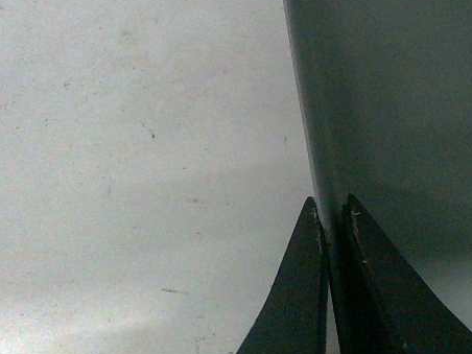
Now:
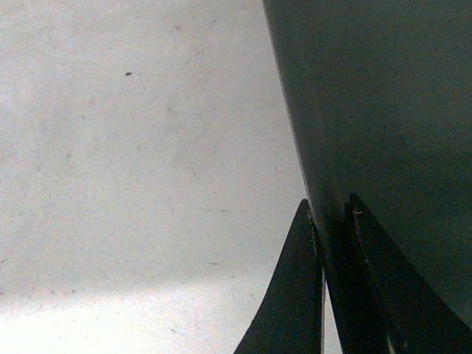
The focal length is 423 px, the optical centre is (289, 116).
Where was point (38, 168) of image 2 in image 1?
out of view
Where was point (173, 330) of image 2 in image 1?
out of view
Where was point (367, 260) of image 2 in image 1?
on the gripper
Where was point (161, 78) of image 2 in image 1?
out of view
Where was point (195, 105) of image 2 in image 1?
[167, 33]
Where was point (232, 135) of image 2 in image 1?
[220, 82]
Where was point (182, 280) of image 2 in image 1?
[108, 316]
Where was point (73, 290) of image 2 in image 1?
out of view
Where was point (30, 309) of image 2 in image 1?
out of view
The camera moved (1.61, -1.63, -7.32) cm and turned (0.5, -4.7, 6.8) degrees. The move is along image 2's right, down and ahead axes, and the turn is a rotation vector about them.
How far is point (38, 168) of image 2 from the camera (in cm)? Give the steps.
Same point in image 1: out of view, so can't triangulate
Depth by eye ~ 19.9 cm
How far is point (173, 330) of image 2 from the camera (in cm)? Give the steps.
Same point in image 1: out of view, so can't triangulate
Depth by eye ~ 16.4 cm
